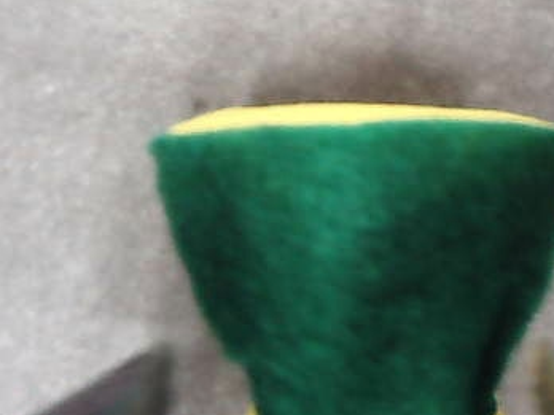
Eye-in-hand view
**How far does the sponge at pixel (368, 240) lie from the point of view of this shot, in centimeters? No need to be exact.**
10 centimeters.

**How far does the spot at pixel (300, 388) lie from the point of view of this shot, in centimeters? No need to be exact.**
11 centimeters.

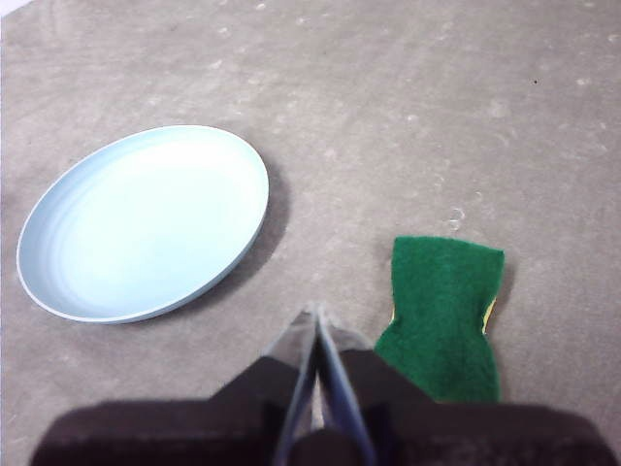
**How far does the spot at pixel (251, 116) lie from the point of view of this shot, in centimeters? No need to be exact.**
45 centimeters.

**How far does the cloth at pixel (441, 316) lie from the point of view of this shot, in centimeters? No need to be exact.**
25 centimeters.

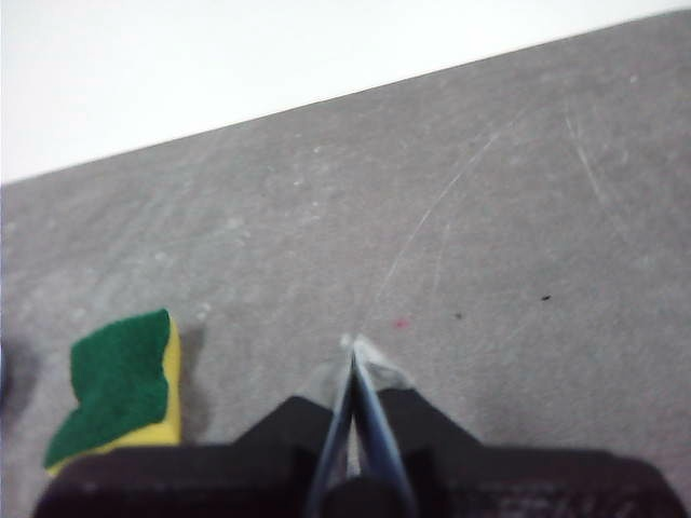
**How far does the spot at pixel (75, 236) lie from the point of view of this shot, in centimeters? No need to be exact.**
56 centimeters.

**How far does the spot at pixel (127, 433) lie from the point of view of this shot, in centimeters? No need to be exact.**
25 centimeters.

